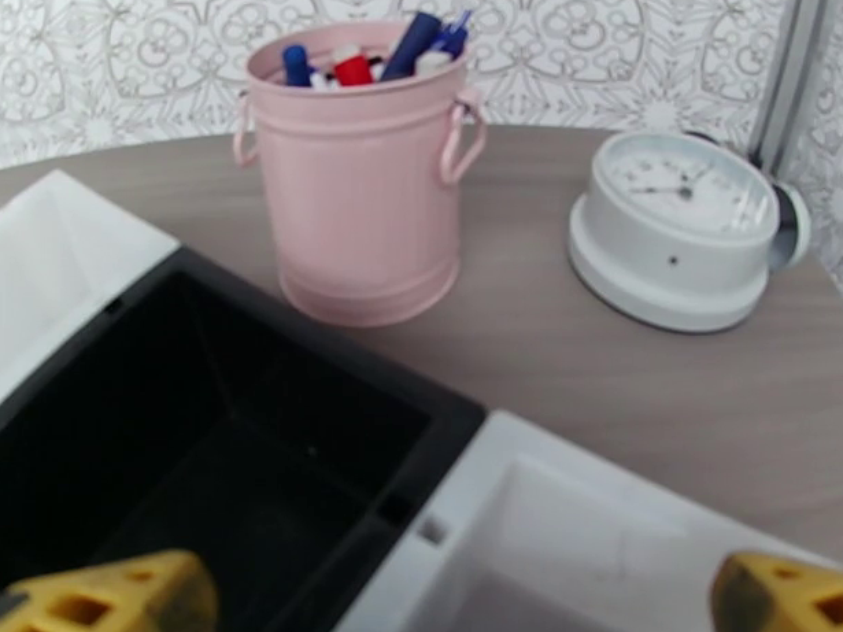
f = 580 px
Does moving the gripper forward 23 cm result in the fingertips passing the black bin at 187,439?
Yes.
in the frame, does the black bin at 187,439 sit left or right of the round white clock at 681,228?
Left.
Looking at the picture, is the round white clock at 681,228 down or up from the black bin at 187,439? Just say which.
Up.
